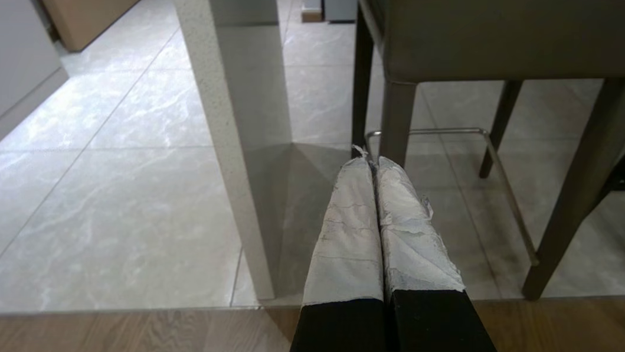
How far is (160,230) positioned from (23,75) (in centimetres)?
99.2

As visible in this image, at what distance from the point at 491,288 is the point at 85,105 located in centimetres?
159.4

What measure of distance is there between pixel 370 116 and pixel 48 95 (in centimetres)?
131.8

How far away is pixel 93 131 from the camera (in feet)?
4.690

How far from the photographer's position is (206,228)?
40.65 inches

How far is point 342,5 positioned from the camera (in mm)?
2079

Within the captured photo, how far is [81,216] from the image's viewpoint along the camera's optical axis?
109.1 cm

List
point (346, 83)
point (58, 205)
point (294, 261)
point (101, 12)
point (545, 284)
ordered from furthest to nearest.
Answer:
point (101, 12) > point (346, 83) > point (58, 205) > point (294, 261) > point (545, 284)

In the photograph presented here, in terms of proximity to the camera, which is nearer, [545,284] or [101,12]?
[545,284]

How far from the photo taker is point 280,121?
101.7cm

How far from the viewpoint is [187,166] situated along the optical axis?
124.2cm

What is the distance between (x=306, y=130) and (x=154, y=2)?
1.865 metres

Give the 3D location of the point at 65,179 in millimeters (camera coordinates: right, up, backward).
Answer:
(-759, -11, -1224)

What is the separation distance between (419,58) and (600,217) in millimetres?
865

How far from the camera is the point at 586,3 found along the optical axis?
1.383 feet

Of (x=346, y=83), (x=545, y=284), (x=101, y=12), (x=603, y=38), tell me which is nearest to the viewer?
(x=603, y=38)

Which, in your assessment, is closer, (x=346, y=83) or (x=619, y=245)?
(x=619, y=245)

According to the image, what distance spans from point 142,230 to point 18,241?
0.319 m

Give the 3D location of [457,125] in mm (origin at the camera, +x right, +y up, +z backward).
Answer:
(518, 180, -1345)

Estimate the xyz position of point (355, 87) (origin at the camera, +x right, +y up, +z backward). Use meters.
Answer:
(0.108, 0.219, -0.959)

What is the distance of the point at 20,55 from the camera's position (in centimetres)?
151.0

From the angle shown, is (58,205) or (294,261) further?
(58,205)

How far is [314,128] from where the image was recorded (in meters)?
1.378
